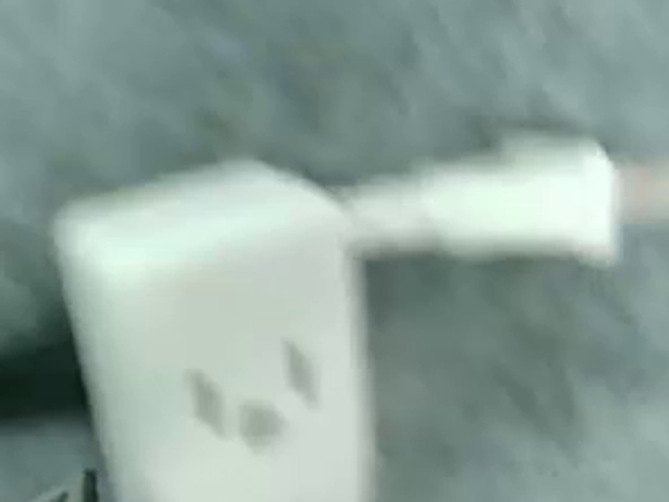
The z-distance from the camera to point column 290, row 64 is 153 mm.
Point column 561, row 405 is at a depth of 170 mm.
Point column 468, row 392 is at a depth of 163 mm.
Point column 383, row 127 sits 159 mm from the camera.
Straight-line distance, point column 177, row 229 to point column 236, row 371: 18 mm.
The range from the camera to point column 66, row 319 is 136 mm.
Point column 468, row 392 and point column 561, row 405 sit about 18 mm from each other.
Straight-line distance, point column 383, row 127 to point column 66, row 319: 57 mm.
